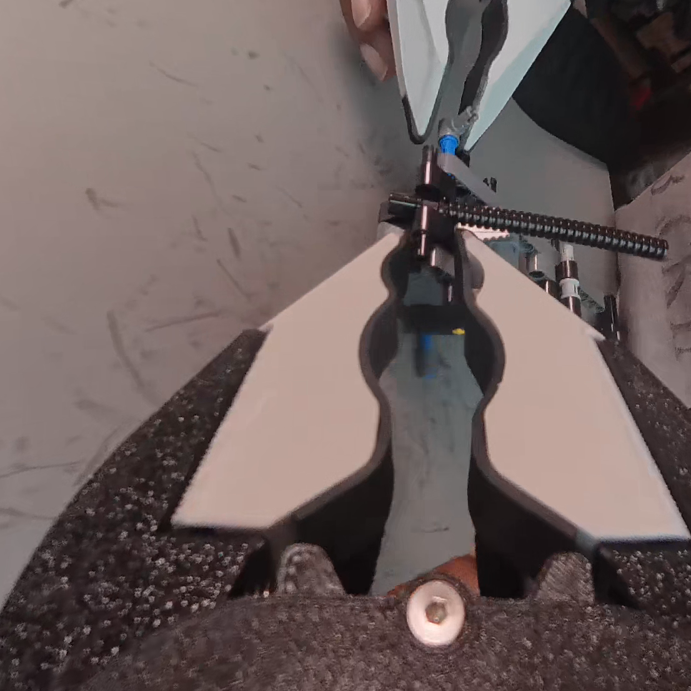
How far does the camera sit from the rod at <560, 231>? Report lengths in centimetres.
14.4cm
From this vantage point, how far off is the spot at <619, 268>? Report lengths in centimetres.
31.1cm
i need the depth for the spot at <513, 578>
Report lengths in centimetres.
18.8cm
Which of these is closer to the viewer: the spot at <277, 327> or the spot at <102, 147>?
The spot at <277, 327>
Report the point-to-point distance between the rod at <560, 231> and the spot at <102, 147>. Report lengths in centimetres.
13.5cm
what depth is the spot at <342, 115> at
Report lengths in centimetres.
20.3cm
